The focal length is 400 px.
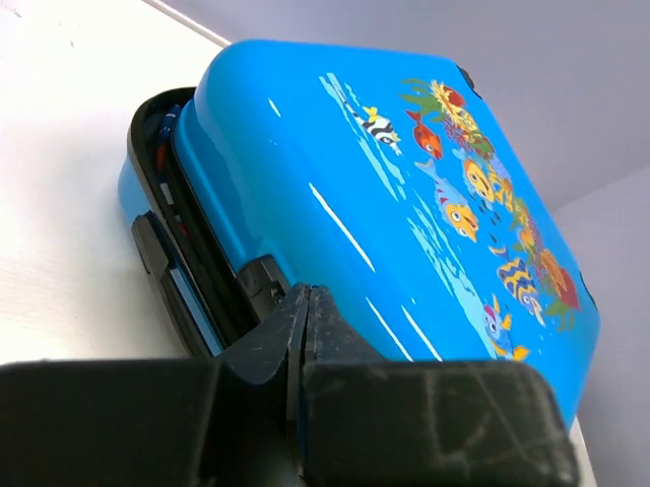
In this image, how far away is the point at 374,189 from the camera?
273 mm

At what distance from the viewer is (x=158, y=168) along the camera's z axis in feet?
0.986

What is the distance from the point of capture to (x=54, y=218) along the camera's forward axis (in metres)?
0.343

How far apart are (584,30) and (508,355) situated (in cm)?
55.5

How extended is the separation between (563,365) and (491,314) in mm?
99

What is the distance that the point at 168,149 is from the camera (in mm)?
305

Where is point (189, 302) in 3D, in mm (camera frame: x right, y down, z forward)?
(-97, 38, 278)

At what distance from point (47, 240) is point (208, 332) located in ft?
0.588

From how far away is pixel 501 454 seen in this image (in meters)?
0.029

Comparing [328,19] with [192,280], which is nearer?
[192,280]

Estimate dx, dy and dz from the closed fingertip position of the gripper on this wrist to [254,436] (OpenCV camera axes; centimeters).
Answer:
(-0.5, 1.0, -9.4)

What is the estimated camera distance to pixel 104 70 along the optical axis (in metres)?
0.434

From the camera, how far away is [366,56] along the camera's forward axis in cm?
35.8

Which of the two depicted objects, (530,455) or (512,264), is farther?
(512,264)

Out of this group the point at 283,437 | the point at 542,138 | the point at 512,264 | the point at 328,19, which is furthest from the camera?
the point at 542,138

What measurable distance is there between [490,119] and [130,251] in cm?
43.5

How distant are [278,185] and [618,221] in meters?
0.869

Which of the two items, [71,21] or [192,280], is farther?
[71,21]

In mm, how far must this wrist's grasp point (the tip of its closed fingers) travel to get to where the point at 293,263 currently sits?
99

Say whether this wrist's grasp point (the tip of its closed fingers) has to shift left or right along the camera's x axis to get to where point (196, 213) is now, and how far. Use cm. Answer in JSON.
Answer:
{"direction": "left", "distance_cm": 9.0}

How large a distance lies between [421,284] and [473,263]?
7.5cm

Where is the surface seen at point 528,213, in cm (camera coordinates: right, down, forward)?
(22.1, -3.9, 43.5)

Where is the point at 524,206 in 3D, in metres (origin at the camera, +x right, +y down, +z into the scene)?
(0.218, -0.047, 0.437)

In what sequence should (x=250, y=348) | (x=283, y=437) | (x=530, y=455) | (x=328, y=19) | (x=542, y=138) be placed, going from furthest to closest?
1. (x=542, y=138)
2. (x=328, y=19)
3. (x=250, y=348)
4. (x=283, y=437)
5. (x=530, y=455)

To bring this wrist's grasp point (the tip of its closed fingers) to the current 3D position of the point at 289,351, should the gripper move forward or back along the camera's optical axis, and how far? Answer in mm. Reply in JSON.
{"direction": "back", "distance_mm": 65}

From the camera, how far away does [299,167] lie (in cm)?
24.9

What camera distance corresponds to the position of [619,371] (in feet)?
2.458
